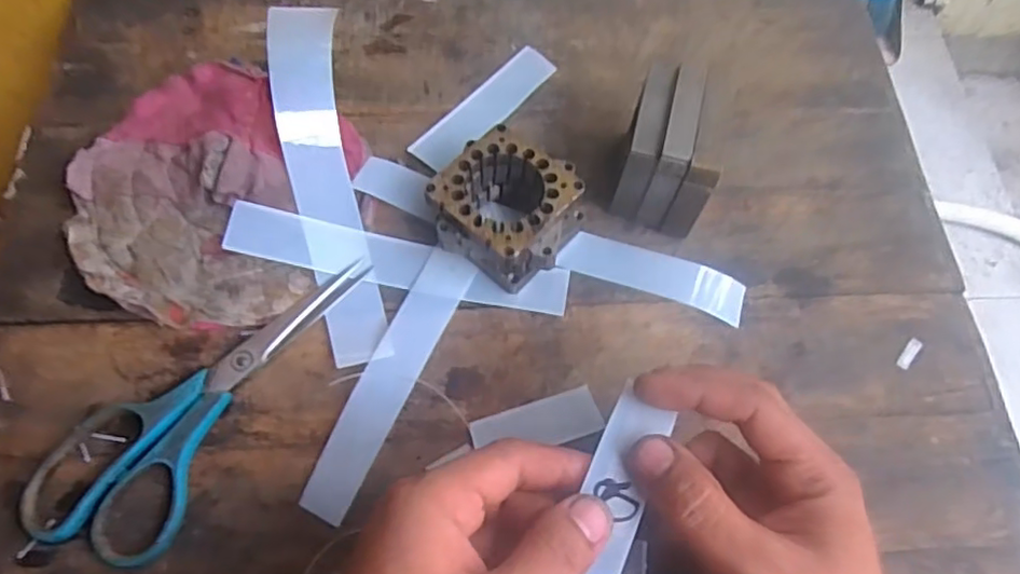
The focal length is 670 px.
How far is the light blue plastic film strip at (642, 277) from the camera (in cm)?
39.5
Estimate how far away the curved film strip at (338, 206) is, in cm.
36.3
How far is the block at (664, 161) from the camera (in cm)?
39.0
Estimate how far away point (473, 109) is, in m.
0.434
